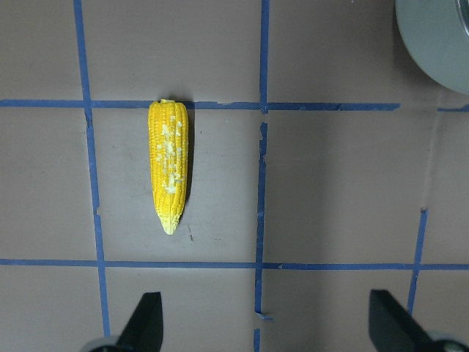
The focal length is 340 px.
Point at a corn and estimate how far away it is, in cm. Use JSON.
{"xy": [168, 135], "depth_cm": 42.5}
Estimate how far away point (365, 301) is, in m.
0.543
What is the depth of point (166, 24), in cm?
43.9
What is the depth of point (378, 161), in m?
0.486
